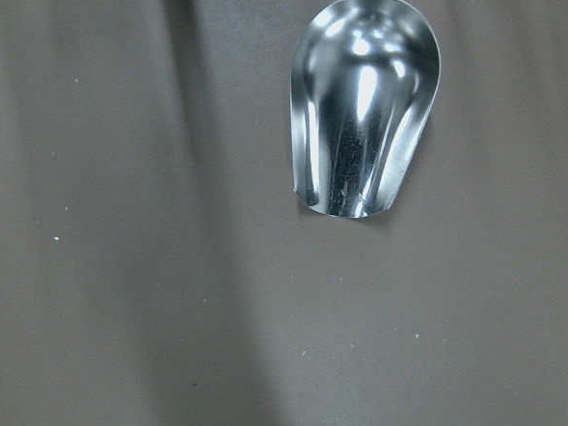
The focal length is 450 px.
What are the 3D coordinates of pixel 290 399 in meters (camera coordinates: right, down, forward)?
(0.005, 0.136, 0.329)

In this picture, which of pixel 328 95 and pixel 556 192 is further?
pixel 556 192

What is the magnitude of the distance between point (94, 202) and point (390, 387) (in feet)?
0.84

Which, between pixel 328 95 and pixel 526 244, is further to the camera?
pixel 526 244

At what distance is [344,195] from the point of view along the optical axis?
31.5cm

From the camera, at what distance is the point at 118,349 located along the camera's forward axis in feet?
1.08

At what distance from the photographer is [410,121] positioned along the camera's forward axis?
0.30m

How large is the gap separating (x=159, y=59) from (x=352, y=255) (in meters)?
0.20

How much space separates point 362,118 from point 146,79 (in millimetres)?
162

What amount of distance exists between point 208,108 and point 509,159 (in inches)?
8.80

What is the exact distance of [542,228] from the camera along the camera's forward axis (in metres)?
0.33

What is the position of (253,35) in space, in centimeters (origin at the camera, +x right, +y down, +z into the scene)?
(-2.3, -13.2, 32.8)

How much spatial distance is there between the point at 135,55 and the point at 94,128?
0.06m

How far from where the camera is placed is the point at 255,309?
32.9 cm

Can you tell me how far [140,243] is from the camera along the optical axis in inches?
13.00

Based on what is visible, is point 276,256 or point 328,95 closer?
point 328,95

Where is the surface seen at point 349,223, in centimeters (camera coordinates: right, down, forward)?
(4.8, 0.7, 32.8)

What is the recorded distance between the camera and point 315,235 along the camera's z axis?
0.33 m

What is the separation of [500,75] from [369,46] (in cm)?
10.6

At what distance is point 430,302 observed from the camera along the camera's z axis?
326 millimetres

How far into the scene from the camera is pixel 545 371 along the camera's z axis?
325mm
